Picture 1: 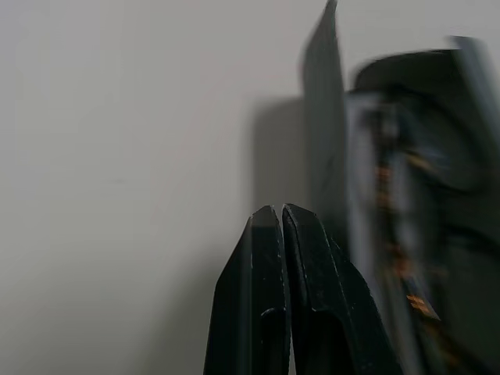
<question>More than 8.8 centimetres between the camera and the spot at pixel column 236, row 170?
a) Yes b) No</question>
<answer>a) Yes</answer>
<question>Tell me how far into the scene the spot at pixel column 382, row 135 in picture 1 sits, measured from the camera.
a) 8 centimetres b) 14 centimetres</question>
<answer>b) 14 centimetres</answer>
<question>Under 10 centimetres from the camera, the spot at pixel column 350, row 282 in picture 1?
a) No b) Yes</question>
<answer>b) Yes</answer>
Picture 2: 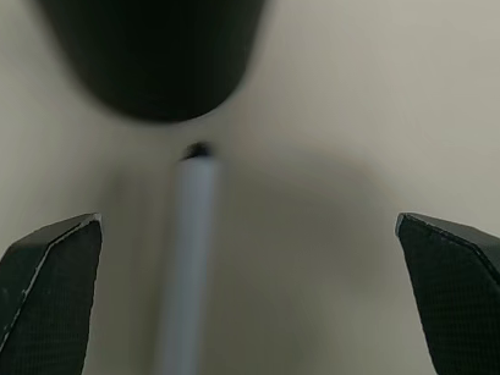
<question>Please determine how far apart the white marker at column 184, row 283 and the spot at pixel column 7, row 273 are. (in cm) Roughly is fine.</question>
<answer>5 centimetres.</answer>
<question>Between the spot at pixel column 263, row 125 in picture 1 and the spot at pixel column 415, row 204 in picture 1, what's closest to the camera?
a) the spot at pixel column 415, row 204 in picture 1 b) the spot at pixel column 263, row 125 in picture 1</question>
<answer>a) the spot at pixel column 415, row 204 in picture 1</answer>
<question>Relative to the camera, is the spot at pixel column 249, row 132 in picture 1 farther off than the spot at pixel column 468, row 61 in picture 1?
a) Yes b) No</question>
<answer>a) Yes</answer>
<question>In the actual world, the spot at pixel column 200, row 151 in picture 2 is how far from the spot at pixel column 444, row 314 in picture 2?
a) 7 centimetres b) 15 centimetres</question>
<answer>a) 7 centimetres</answer>
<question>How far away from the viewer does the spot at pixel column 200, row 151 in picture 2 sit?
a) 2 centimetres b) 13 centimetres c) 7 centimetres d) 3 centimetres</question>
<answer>b) 13 centimetres</answer>
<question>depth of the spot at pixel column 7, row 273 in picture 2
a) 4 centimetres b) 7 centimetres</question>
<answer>b) 7 centimetres</answer>
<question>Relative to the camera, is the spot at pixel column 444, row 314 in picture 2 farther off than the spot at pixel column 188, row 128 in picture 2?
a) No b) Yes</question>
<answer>a) No</answer>
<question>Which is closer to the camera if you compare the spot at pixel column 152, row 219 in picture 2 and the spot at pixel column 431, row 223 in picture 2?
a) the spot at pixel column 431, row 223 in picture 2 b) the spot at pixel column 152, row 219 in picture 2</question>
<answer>a) the spot at pixel column 431, row 223 in picture 2</answer>
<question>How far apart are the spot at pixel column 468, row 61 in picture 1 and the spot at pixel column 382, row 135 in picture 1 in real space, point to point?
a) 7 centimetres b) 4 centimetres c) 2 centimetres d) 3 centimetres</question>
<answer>b) 4 centimetres</answer>
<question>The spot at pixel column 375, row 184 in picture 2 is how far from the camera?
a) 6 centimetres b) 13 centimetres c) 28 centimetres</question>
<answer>b) 13 centimetres</answer>
